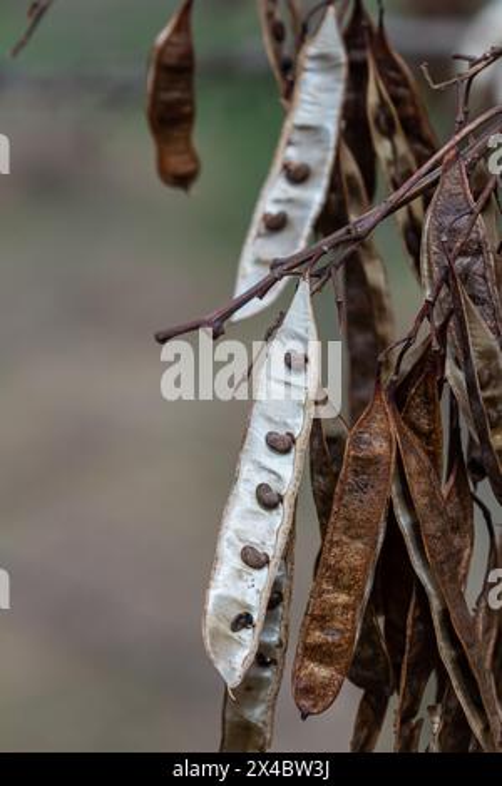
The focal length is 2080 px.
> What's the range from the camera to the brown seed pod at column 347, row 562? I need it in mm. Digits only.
379
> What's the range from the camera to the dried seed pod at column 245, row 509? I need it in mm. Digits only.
381
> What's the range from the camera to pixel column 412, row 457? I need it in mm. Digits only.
384
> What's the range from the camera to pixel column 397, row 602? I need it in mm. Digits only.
407
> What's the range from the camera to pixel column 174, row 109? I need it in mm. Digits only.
492
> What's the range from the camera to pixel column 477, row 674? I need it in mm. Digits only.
388
